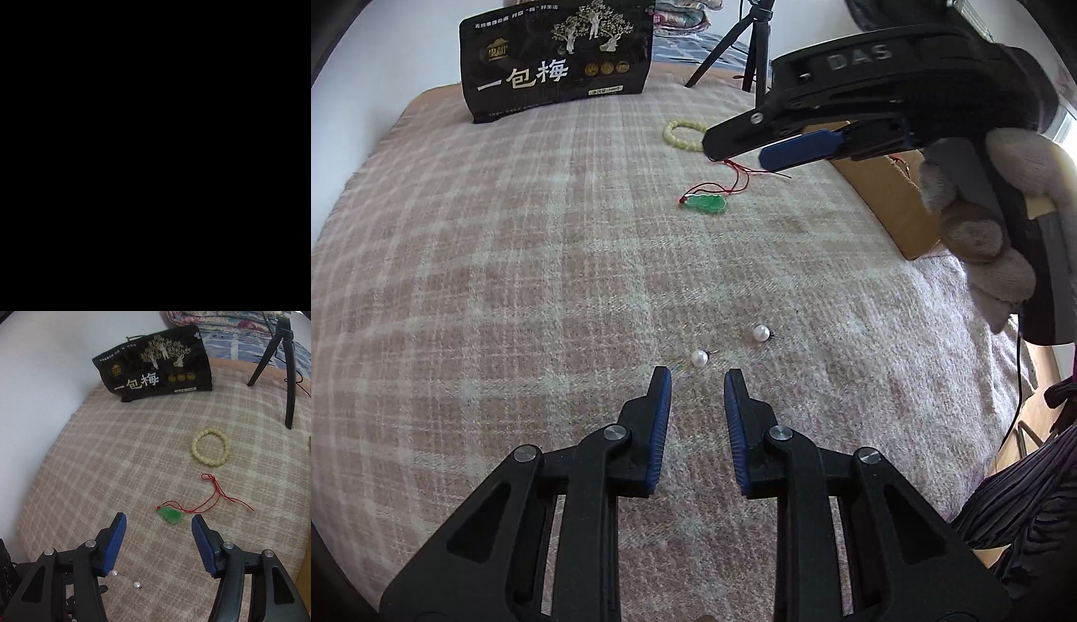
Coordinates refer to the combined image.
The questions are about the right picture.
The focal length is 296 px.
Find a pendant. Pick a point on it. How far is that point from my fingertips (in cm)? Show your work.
Where the fingertips would meet: pixel (694, 378), depth: about 13.1 cm
Pendant: pixel (708, 203), depth: about 20.5 cm
Ahead = object depth - fingertip depth = 20.5 - 13.1 = 7.4 cm
Right of the fingertips: about 0.9 cm
Down from the fingertips: about -10.5 cm
Distance = sqrt(ahead^2 + right^2 + down^2) = sqrt(7.4^2 + 0.9^2 + (-10.5)^2) = 12.9 cm
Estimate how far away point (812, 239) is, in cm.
21.4
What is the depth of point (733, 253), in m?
0.187
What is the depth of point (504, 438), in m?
0.104
